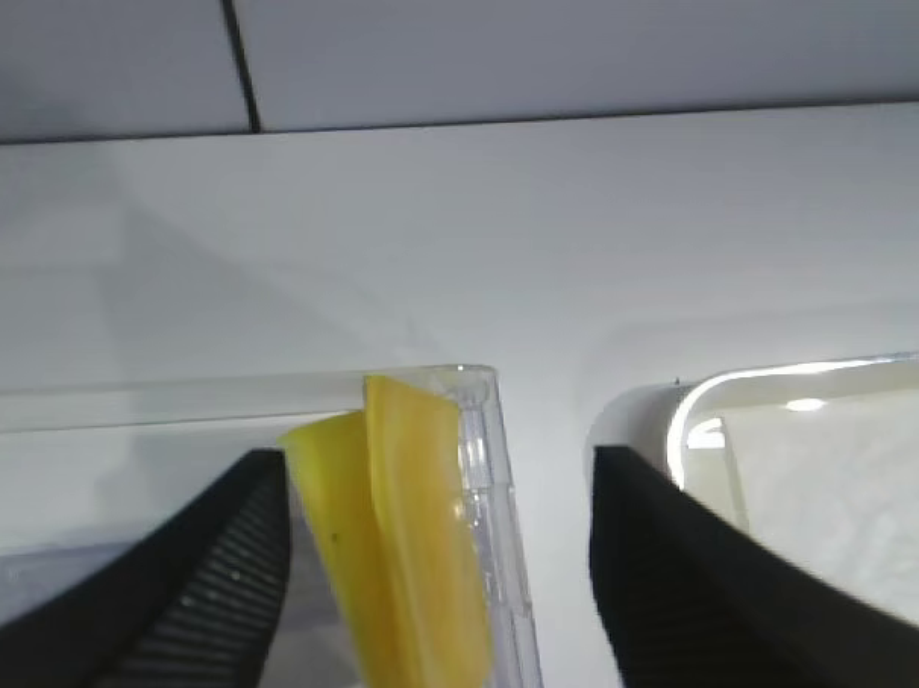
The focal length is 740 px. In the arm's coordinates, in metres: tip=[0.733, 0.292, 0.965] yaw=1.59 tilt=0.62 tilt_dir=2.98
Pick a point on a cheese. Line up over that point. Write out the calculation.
Cheese: pixel (411, 561)
Spot straight below the gripper: (403, 503)
Error right in the image ≈ 0.003 m
Error up in the image ≈ -0.013 m
Image right, in the arm's axes = (cos(yaw), sin(yaw)) = (cos(1.59), sin(1.59)) = (-0.019, 1.000)
Image up, in the arm's axes = (-sin(yaw), cos(yaw)) = (-1.000, -0.019)
Move = error right * image right + error up * image up = 0.003 * (-0.019, 1.000) + (-0.013) * (-1.000, -0.019) = (0.013, 0.003) m
Target = tip + move = (0.733, 0.292) + (0.013, 0.003) = (0.746, 0.295) m
Distance to move = sqrt(0.013^2 + 0.003^2) = 0.013 m
Lined up to begin with (within 0.02 m)? 0.013 < 0.02, so yes
